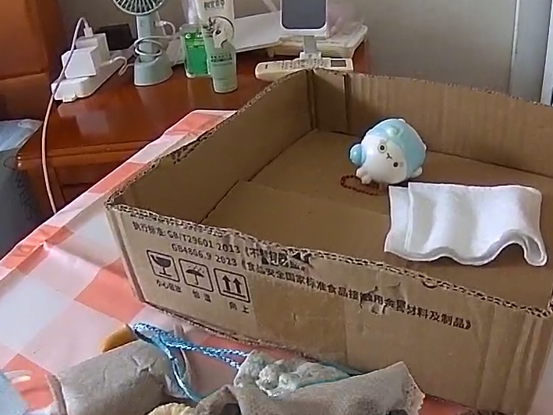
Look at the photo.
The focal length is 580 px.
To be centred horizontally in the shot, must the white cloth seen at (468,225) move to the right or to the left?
Left
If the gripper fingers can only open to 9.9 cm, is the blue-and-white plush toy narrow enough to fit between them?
Yep
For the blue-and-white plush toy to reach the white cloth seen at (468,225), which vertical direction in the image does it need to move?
Down
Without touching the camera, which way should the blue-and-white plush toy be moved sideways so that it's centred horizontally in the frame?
Left
